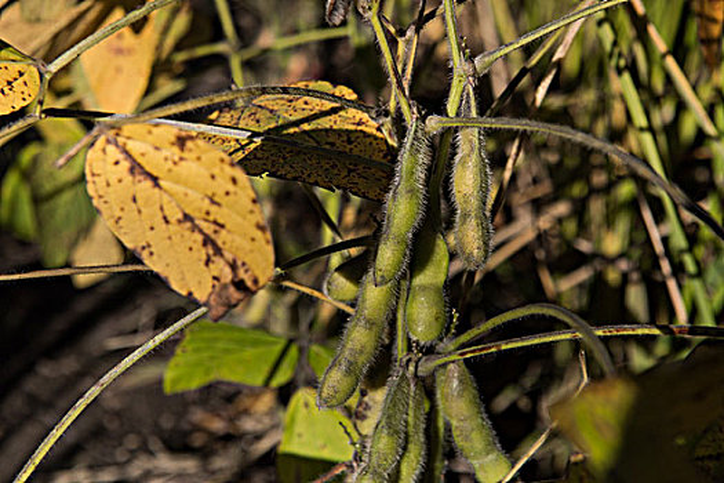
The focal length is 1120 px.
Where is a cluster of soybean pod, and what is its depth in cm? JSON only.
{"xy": [417, 315], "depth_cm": 30.9}
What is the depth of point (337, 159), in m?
0.335
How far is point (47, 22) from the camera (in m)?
0.436
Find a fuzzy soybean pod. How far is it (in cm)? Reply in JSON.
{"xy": [403, 204], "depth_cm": 29.0}
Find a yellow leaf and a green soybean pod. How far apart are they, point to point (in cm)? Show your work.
Yellow leaf: pixel (182, 211), depth ≈ 26.9 cm
Green soybean pod: pixel (472, 196), depth ≈ 30.4 cm
Gap in the image plane ≈ 7.3 cm
Depth gap = 30.4 - 26.9 = 3.5 cm
Distance = √(gap in the image plane² + depth gap²) = √(7.3² + 3.5²) = 8.1 cm
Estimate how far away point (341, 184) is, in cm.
32.8
